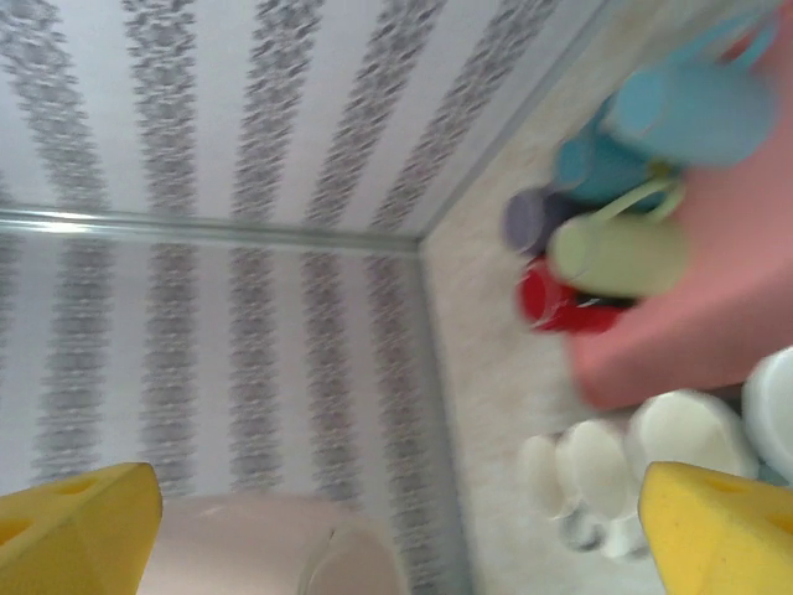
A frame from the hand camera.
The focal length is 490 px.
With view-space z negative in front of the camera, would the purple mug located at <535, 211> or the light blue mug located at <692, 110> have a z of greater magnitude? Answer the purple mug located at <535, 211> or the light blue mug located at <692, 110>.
the purple mug
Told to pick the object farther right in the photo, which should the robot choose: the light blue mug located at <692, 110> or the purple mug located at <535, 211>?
the light blue mug
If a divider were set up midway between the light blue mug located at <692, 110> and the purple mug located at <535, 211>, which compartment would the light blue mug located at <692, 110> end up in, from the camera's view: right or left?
right
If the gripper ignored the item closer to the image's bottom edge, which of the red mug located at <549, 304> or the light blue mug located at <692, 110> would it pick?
the light blue mug
